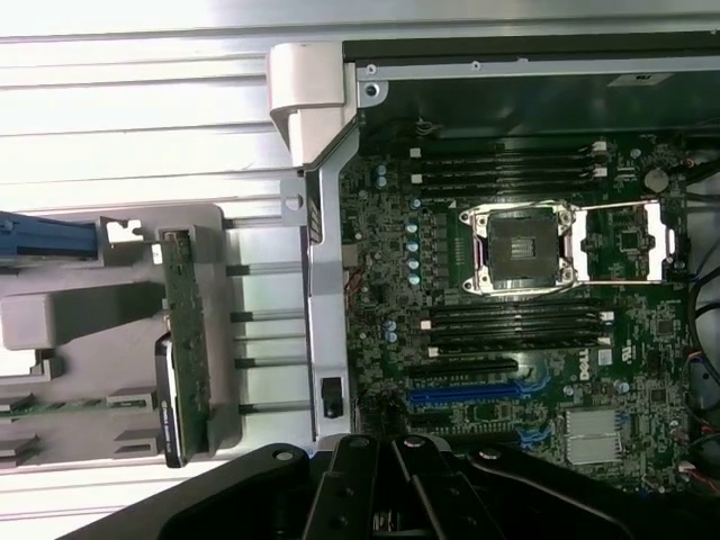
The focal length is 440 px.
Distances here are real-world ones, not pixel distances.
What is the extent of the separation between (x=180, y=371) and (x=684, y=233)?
41.2cm

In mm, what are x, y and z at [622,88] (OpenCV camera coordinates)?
(152, -108, 253)

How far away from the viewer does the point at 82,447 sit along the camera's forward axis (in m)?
0.37

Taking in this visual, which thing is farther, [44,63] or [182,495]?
[44,63]

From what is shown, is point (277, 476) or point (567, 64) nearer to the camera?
point (277, 476)

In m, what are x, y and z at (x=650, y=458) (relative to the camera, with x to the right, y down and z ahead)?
(0.248, 0.156, 0.372)

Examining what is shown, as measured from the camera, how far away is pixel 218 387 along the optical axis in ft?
1.22

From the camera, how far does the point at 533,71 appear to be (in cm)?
21.1

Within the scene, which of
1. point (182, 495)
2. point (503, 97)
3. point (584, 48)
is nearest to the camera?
point (182, 495)

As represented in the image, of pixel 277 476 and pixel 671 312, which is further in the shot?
pixel 671 312

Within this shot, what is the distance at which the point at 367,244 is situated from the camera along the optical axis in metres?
0.36

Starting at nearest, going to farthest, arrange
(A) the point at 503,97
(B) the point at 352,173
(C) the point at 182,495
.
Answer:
(C) the point at 182,495 → (A) the point at 503,97 → (B) the point at 352,173

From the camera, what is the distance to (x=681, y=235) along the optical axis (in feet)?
1.20

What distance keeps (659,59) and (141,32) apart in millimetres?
375

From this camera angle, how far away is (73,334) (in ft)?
0.82

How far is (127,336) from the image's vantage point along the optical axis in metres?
0.37

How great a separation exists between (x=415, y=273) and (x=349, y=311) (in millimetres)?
61

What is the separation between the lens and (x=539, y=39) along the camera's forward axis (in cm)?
20.9

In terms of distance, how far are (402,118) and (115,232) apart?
18.6 cm

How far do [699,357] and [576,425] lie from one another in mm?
113

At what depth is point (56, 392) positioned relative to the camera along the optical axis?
14.41 inches

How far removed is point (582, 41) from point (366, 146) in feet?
0.58

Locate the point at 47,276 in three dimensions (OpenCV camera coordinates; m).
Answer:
(-0.257, 0.001, 0.362)
